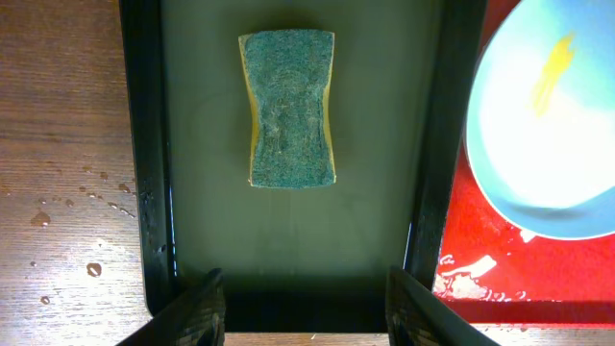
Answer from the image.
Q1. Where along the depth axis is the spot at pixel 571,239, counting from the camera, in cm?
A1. Depth: 23.6 cm.

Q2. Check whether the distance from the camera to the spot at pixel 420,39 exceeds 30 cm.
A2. no

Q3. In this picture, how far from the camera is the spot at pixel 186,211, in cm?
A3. Close to 22.2 cm.

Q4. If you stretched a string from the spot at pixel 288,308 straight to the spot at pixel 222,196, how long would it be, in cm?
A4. Roughly 9.7 cm.

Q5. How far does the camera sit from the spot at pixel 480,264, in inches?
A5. I'd estimate 9.8 in.

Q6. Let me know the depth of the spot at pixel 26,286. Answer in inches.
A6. Approximately 9.2 in.

